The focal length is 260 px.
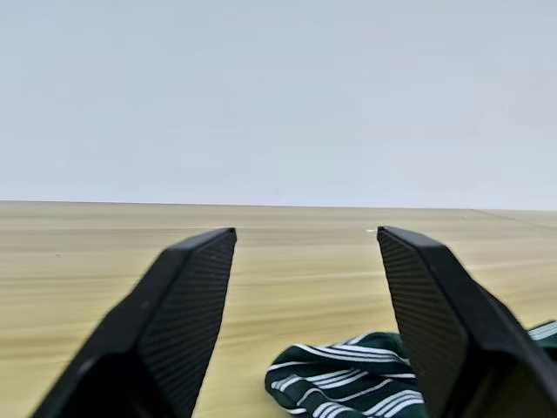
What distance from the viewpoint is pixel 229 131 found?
1.893ft

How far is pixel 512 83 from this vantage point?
26.43 inches

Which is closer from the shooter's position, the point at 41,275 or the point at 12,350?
the point at 12,350

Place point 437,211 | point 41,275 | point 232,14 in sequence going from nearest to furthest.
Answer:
1. point 41,275
2. point 232,14
3. point 437,211

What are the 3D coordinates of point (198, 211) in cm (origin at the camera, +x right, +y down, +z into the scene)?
(-19.1, -2.4, 58.7)

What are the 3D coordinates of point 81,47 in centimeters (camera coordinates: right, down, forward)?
(-37.3, -32.0, 47.8)

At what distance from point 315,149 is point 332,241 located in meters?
0.250

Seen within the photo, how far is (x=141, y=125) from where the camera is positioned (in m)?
0.541

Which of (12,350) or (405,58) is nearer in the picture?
(12,350)

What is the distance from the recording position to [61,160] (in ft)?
1.741

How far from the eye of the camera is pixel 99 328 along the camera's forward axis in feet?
0.170

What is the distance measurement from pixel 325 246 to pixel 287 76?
374 mm

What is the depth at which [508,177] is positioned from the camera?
766 mm

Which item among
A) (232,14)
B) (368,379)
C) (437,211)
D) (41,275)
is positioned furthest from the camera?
(437,211)

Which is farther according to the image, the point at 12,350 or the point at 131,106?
the point at 131,106

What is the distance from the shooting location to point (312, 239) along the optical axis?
1.633 feet

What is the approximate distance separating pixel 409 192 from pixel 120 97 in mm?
705

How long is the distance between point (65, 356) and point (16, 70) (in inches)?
22.71

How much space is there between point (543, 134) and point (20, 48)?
1.260 meters

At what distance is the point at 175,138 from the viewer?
1.839 feet

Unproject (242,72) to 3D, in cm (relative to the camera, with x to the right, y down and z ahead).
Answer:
(-8.8, -31.0, 54.8)

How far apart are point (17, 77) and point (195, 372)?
2.297ft

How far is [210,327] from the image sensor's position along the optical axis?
8.1 centimetres
